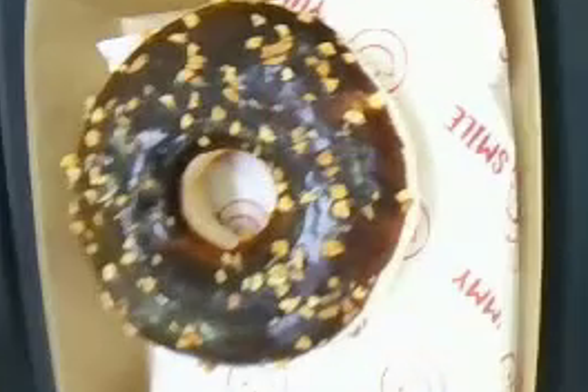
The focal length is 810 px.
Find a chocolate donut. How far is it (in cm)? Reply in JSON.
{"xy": [252, 76], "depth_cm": 18.3}
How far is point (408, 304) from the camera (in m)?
0.21
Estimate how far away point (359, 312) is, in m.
0.20
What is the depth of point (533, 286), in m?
0.18
